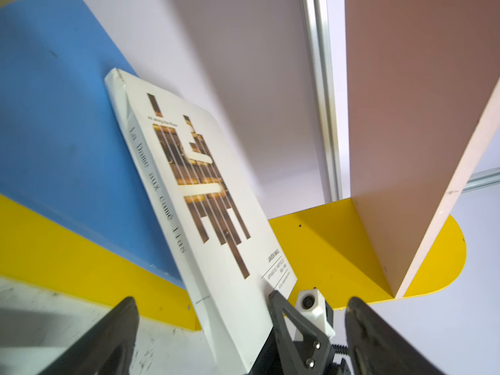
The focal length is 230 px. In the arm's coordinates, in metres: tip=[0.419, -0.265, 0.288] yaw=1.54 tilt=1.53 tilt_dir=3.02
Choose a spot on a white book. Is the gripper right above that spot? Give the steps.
White book: pixel (233, 265)
Spot straight below the gripper: (34, 360)
Error right in the picture ~ 0.078 m
Error up in the picture ~ 0.091 m
Picture right, in the arm's axes = (cos(yaw), sin(yaw)) = (cos(1.54), sin(1.54)) = (0.031, 1.000)
Picture up, in the arm's axes = (-sin(yaw), cos(yaw)) = (-1.000, 0.031)
Move = error right * picture right + error up * picture up = 0.078 * (0.031, 1.000) + 0.091 * (-1.000, 0.031) = (-0.089, 0.081) m
New position = tip + move = (0.419, -0.265) + (-0.089, 0.081) = (0.330, -0.184) m
Length of the move = sqrt((-0.089)**2 + 0.081**2) = 0.120 m
Lined up (within 0.02 m)? 0.120 >= 0.02, so no
